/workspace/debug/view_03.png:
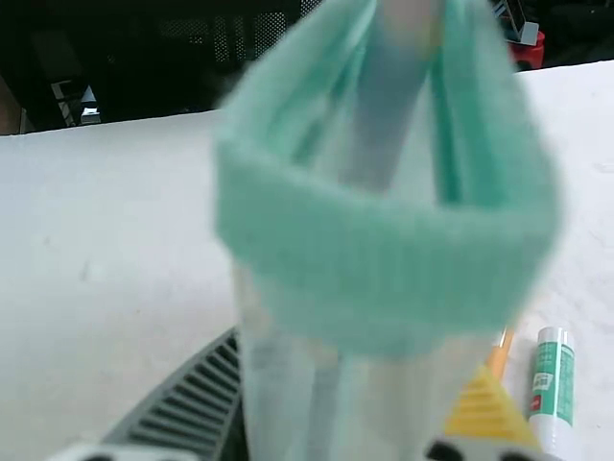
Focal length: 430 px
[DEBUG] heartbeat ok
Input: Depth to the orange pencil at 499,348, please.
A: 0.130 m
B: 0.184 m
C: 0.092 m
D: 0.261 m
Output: D
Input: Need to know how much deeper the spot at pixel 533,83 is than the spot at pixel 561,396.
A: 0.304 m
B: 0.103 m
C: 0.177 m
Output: A
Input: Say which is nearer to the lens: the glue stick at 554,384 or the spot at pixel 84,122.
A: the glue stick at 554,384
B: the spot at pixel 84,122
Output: A
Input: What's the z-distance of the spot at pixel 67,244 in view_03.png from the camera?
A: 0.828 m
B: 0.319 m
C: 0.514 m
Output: B
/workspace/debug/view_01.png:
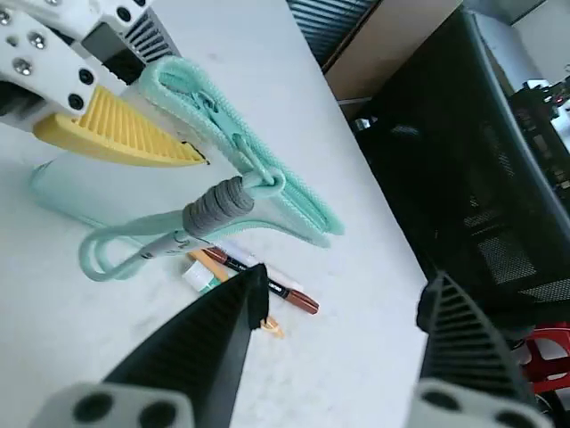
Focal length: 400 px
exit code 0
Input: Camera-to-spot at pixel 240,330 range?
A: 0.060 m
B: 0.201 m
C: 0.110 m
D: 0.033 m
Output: C
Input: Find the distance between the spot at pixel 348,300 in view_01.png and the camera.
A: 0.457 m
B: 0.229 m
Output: A
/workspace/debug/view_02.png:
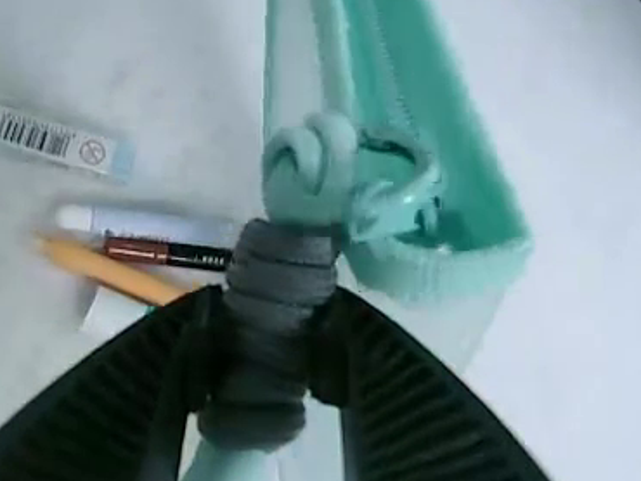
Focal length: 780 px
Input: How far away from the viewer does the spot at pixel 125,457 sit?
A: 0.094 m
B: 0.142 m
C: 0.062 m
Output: A
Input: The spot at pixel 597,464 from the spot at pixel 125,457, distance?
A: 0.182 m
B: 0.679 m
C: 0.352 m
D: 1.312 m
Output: C
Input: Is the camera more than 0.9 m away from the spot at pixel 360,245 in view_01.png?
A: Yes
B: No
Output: B
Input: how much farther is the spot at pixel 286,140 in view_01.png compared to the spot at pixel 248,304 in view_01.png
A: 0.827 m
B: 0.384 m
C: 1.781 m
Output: B
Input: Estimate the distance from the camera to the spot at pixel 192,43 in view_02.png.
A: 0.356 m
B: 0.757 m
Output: A
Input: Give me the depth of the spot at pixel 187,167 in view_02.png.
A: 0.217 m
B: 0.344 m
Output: B
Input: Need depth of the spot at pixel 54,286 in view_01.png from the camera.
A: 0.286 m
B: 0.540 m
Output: A
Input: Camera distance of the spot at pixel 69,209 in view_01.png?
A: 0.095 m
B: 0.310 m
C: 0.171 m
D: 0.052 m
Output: B
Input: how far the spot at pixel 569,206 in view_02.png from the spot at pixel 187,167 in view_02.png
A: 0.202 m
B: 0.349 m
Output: A
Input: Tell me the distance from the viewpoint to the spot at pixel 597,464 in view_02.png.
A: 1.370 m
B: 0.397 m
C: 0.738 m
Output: B
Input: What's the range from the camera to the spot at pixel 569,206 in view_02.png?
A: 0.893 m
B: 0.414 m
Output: B
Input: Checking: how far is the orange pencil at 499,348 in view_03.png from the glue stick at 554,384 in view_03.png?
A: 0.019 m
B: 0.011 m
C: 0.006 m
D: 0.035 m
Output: D
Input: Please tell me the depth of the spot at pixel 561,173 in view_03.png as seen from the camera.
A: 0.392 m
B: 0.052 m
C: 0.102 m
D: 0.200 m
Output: A
